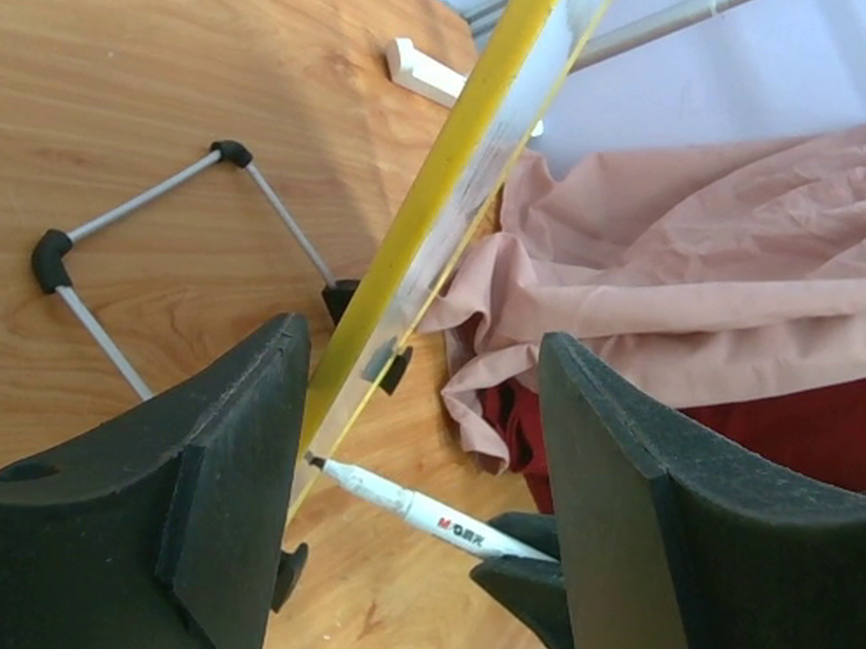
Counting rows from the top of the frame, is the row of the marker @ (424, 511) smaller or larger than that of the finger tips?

Larger

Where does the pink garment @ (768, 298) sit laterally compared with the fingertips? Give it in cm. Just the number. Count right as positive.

+21.6

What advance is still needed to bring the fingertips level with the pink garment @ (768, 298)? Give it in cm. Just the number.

20.4

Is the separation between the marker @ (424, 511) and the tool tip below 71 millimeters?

No

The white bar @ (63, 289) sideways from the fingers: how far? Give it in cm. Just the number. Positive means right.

-13.7

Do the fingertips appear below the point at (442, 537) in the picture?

No

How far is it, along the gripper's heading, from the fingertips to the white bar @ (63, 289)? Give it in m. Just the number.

0.085

